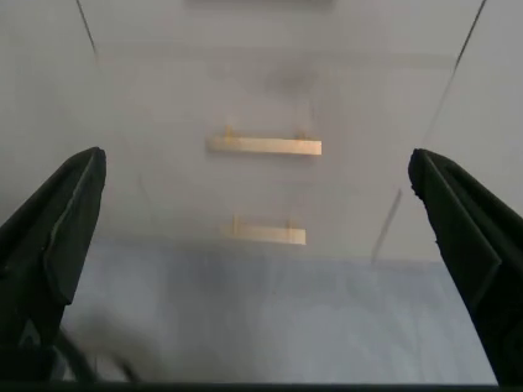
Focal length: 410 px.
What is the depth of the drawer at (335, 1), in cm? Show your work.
Physical size: about 39.1 cm
Edge pixels: (80, 1), (480, 1)
Size in the image = 480 - 80 = 400 px
Distance from the camera = focal length * physical size / size in the image = 410 * 39.1 / 400 = 40.1 cm
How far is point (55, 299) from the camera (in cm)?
9.7
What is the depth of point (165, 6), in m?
0.418
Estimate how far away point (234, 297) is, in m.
0.782
